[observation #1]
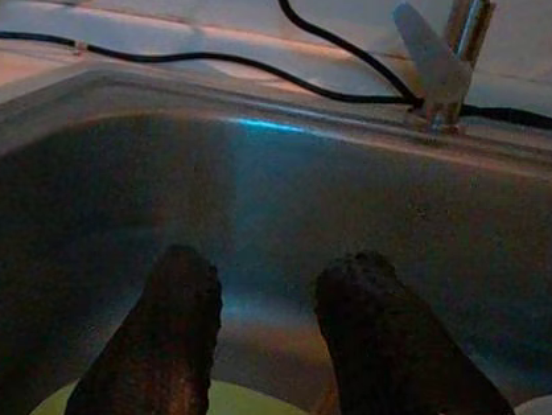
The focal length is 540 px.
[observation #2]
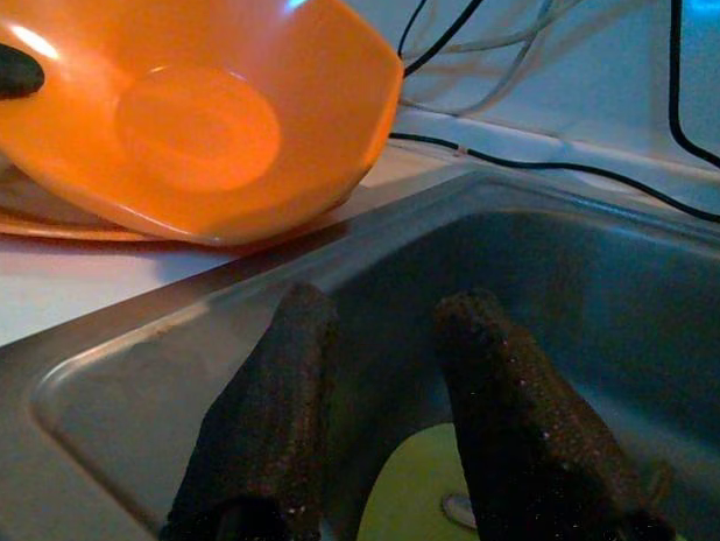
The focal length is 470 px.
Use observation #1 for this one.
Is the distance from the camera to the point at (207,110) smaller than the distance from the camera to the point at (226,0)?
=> Yes
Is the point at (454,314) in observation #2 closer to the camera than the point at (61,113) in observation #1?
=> Yes
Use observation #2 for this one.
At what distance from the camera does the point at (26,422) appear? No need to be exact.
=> 110 mm
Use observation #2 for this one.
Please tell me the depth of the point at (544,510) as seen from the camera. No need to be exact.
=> 62 mm
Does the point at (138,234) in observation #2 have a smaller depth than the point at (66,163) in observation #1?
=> Yes
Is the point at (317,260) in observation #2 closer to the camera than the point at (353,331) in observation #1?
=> No
